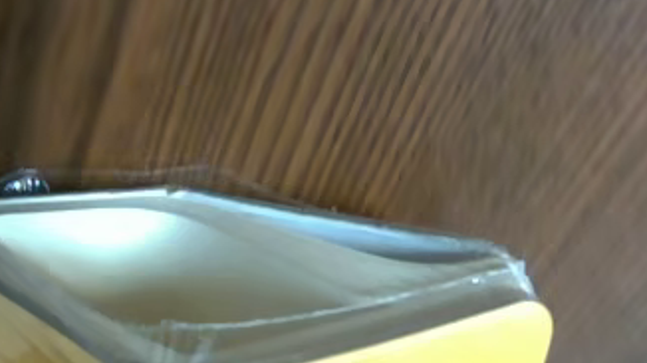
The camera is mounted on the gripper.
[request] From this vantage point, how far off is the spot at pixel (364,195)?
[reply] 0.099 m
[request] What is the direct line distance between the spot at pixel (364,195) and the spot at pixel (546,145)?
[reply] 0.027 m
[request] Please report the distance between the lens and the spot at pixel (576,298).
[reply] 0.114 m
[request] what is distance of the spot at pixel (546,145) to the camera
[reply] 0.098 m
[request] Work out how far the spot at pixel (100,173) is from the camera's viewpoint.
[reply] 0.093 m
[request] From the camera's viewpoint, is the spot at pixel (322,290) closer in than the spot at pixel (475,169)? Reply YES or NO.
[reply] YES
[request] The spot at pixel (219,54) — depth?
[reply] 0.086 m
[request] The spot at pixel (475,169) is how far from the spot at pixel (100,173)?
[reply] 0.056 m
